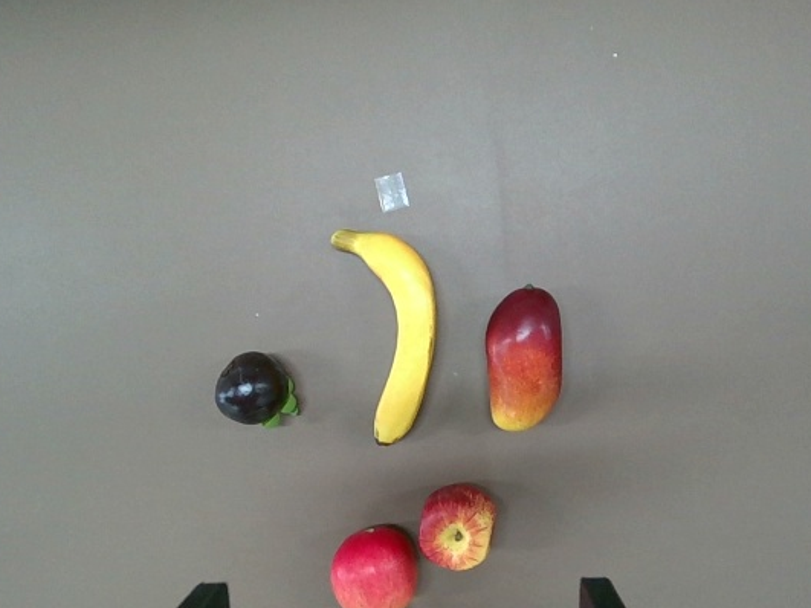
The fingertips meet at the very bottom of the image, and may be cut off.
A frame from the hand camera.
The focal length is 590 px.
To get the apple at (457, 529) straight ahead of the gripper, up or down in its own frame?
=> down
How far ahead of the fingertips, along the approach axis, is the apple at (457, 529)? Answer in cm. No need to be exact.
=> 32
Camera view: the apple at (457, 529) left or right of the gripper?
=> right
